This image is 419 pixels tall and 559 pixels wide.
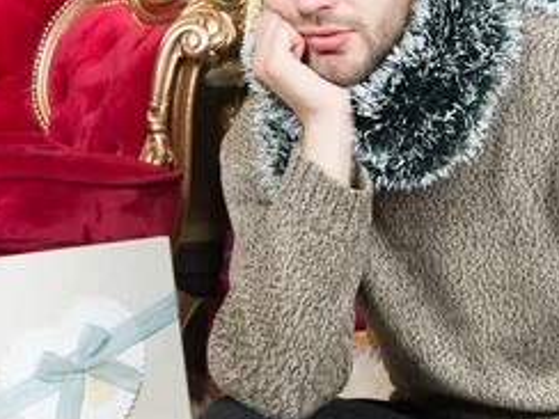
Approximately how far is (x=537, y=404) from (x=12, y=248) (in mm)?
995

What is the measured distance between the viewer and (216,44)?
109 inches

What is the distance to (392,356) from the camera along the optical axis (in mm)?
1949

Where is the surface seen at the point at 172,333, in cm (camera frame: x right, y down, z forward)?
(-16, 19, 248)

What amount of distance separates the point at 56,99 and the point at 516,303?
1492mm

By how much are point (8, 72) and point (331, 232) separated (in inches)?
60.5

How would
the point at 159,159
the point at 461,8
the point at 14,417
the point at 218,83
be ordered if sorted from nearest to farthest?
1. the point at 461,8
2. the point at 14,417
3. the point at 159,159
4. the point at 218,83

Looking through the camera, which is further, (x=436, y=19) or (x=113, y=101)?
(x=113, y=101)

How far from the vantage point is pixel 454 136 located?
1721mm

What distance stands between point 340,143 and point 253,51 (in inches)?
7.0

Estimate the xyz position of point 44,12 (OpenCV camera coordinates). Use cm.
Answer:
(-44, -37, 313)

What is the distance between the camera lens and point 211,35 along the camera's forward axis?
9.03 feet

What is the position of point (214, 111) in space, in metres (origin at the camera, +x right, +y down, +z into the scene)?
(-0.15, -0.23, 3.88)

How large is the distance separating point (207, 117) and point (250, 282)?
2125 mm

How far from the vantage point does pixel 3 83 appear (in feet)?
10.3

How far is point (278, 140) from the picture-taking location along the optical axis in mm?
1835

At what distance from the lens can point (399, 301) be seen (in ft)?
6.09

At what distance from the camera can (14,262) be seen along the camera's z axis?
234 centimetres

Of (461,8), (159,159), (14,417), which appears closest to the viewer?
(461,8)

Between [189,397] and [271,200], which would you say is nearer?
[271,200]

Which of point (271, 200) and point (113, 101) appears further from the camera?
point (113, 101)

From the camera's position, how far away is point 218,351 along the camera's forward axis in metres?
1.85

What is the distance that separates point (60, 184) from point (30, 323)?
27 centimetres
